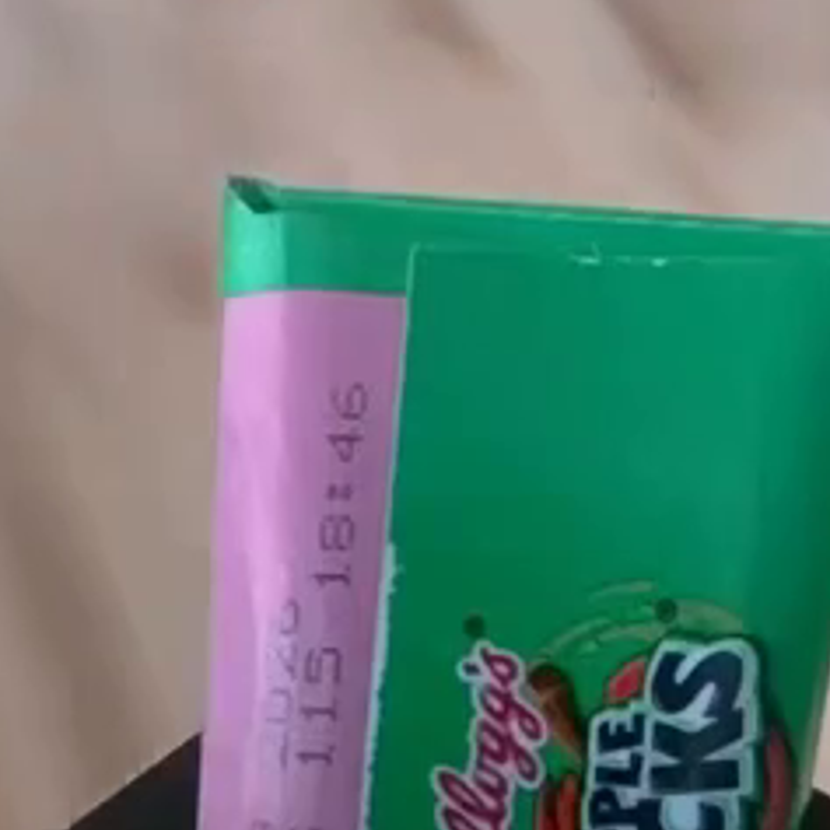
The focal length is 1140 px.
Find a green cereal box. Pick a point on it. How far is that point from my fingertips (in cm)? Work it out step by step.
Where the fingertips would meet: pixel (463, 771), depth ≈ 11.0 cm
Green cereal box: pixel (548, 393), depth ≈ 6.5 cm
Forward = object depth - fingertip depth = 6.5 - 11.0 = -4.5 cm
Right of the fingertips ≈ 0.1 cm
Down from the fingertips ≈ -2.9 cm
Distance = sqrt(forward^2 + right^2 + down^2) = sqrt((-4.5)^2 + 0.1^2 + (-2.9)^2) = 5.4 cm
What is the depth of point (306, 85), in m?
0.385
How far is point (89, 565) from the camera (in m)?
0.344
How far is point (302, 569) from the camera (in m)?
0.067
